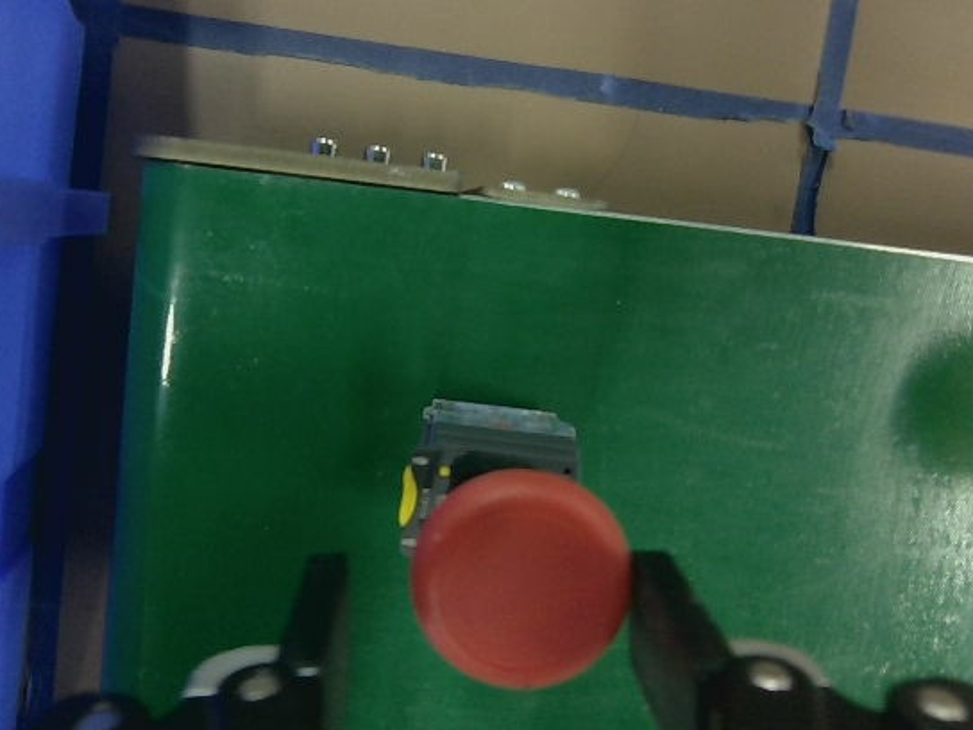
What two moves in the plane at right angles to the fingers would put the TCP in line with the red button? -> The offset is 0.005 m to the right and 0.013 m up.
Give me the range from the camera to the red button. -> The camera is 0.145 m from the red button.
